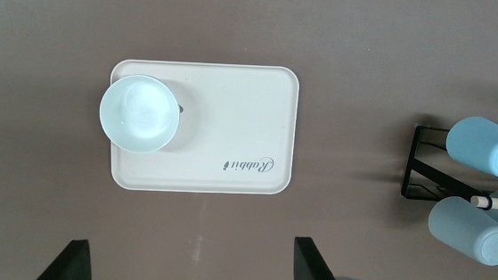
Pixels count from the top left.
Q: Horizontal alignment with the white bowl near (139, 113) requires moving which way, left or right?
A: Confirmed: left.
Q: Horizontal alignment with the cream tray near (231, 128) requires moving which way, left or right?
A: Confirmed: right.
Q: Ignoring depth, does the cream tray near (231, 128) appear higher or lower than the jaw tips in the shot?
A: In the shot, the cream tray near (231, 128) appears higher than the jaw tips.
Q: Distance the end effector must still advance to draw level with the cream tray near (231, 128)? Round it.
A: 42 cm or so.
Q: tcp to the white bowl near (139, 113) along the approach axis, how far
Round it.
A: Close to 40 cm.
